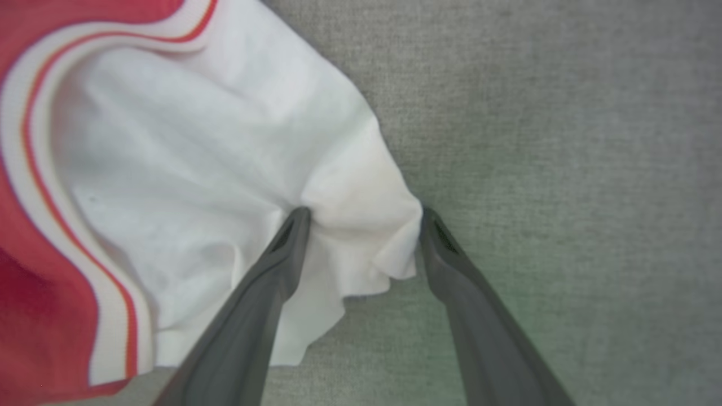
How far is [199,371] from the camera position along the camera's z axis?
0.179ft
